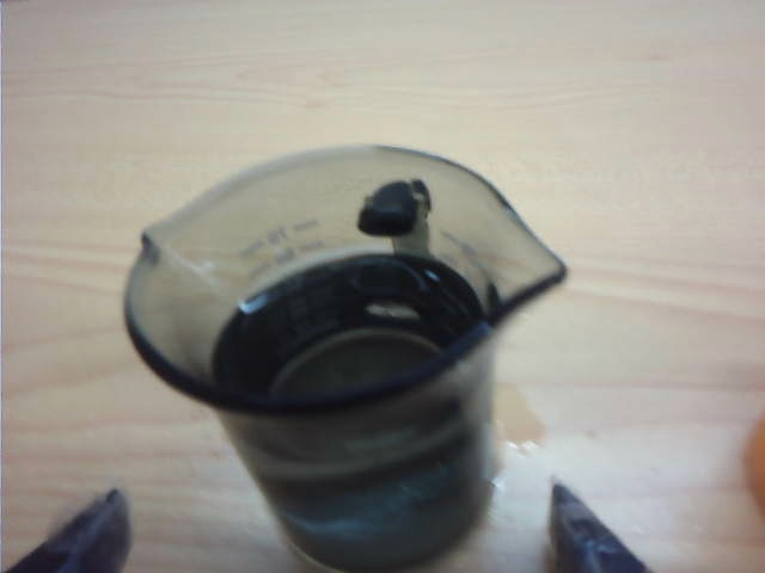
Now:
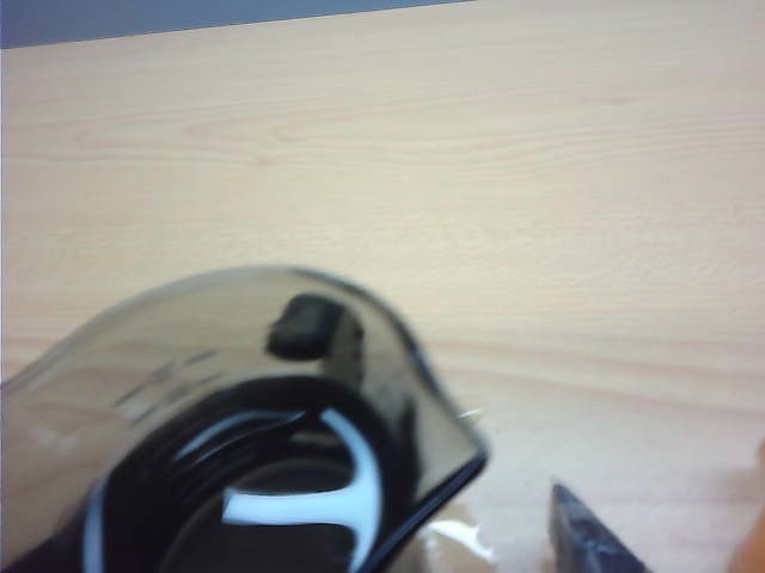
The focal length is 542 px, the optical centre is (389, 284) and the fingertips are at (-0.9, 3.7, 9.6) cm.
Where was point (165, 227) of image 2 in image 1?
[225, 157]
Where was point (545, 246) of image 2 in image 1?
[585, 182]
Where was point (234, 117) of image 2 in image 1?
[284, 64]
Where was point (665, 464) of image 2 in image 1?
[692, 359]
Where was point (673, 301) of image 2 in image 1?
[706, 231]
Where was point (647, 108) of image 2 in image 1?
[684, 65]
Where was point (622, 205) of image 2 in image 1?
[659, 150]
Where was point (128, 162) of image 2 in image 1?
[186, 101]
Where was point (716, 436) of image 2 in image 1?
[740, 339]
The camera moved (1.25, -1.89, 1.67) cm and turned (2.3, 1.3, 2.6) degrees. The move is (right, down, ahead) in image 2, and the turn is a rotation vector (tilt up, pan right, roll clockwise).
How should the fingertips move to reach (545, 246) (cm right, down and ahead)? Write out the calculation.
In image 1: (585, 182)
Lens distortion: small
Without the rotation = (585, 182) rotated by (-2.3, -1.3, -2.6) degrees = (566, 197)
Shift in y = 197 − 246 = -49 px
Pixels from centre = 197 − 284 = -87 px
Depth = (focal length × move down − pixels from centre × move ahead) / shift = (542 × (-1.89) − (-87) × 1.67) / (-49) = (-1024.38 − (-145.29)) / (-49) = -879.09 / (-49) = 17.9 cm
Right of the camera = (x − centre x) × depth / focal length = (545 − 389) × 17.9 / 542 = 5.2 cm
Down from the camera = (y − centre y) × depth / focal length = (246 − 284) × 17.9 / 542 = -1.3 cm
From the fingertips = (right, down, depth) − fingertips = (5.2, -1.3, 17.9) − (-0.9, 3.7, 9.6) = (6.1, -5.0, 8.3) cm
Would closing now pinch that exact spot? no
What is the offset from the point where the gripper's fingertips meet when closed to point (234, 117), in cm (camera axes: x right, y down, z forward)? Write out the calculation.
In image 1: (284, 64)
Lens distortion: small
Without the rotation = (284, 64) rotated by (-2.3, -1.3, -2.6) degrees = (264, 93)
Shift in x = 264 − 234 = 30 px
Pixels from centre = 264 − 389 = -125 px
Depth = (focal length × move right − pixels from centre × move ahead) / shift = (542 × 1.25 − (-125) × 1.67) / 30 = (677.5 − (-208.75)) / 30 = 886.25 / 30 = 29.5 cm
Right of the camera = (x − centre x) × depth / focal length = (234 − 389) × 29.5 / 542 = -8.4 cm
Down from the camera = (y − centre y) × depth / focal length = (117 − 284) × 29.5 / 542 = -9.1 cm
From the fingertips = (right, down, depth) − fingertips = (-8.4, -9.1, 29.5) − (-0.9, 3.7, 9.6) = (-7.5, -12.8, 19.9) cm
Would closing now pinch that exact spot? no
